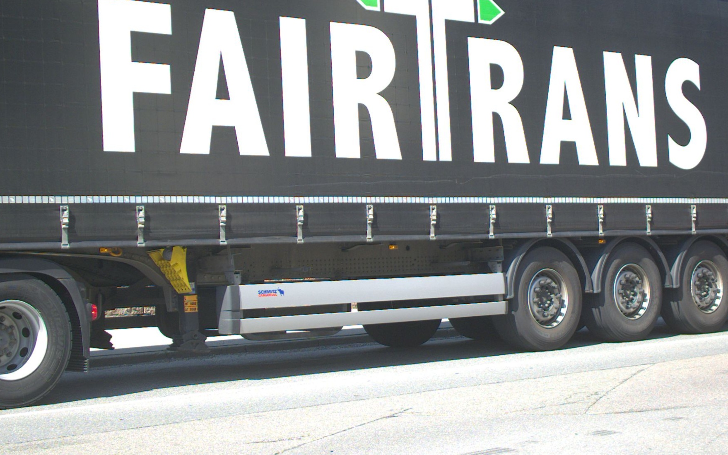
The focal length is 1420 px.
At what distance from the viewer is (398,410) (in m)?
10.1

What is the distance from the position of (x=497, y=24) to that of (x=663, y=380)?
4023mm

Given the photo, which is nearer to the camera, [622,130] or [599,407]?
[599,407]

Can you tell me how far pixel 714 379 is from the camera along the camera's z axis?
458 inches

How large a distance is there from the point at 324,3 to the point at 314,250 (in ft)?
7.29

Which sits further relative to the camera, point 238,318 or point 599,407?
point 238,318

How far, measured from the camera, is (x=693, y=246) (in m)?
15.7

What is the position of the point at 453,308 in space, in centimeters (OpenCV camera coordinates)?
(98, 88, 1552)

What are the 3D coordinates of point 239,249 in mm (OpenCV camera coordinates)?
(-1067, 191, 12176)

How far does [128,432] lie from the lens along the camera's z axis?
30.3 ft

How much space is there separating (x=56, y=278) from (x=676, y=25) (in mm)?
7765

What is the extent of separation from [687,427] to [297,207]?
400cm

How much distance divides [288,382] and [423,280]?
3448mm

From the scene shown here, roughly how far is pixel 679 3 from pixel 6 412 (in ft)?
28.8

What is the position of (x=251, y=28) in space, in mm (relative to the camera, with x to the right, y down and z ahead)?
(-941, -1643, 11804)

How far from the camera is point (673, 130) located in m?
15.3

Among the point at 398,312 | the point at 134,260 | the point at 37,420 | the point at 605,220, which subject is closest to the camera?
the point at 37,420

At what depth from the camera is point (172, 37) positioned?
11.3 m

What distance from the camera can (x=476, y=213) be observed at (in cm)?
1350

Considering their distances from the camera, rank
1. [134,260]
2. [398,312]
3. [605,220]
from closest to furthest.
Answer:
[134,260], [605,220], [398,312]

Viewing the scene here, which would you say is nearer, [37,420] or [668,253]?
[37,420]

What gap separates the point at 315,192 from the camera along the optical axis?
12.0 meters

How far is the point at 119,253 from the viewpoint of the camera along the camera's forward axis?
434 inches
